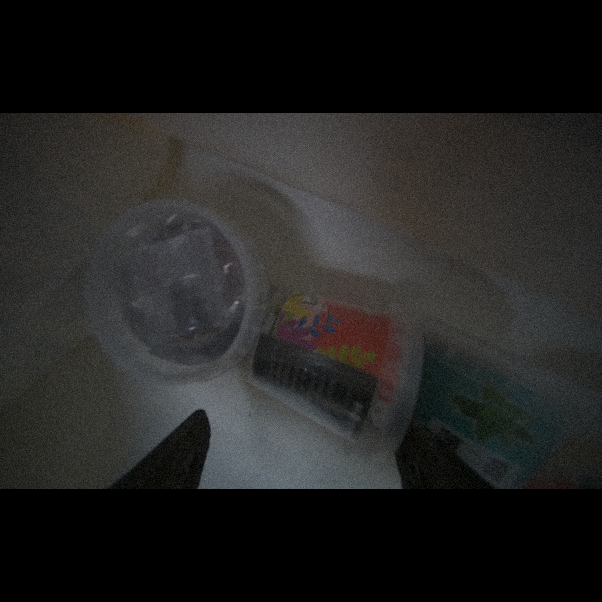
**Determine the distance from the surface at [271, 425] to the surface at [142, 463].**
About 83 millimeters apart.

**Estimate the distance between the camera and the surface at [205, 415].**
Around 92 millimeters.

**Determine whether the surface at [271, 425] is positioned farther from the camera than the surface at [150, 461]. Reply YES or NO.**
YES

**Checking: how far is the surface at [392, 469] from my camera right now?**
I'd estimate 130 millimeters.

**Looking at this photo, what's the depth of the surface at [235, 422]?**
About 135 millimeters.

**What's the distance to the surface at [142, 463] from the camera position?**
63 millimeters from the camera.

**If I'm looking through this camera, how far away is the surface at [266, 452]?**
Around 132 millimeters.

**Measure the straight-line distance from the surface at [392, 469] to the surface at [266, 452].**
Close to 78 millimeters.

